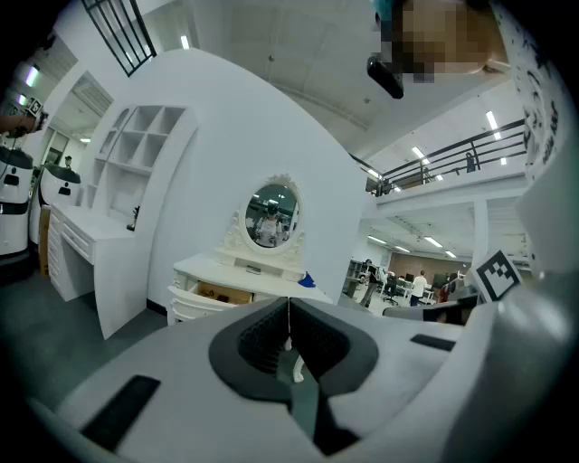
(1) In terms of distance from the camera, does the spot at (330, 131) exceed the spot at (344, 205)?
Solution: yes
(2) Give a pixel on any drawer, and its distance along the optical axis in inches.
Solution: (213, 295), 28 inches
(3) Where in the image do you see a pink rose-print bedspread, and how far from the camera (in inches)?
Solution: pink rose-print bedspread not found
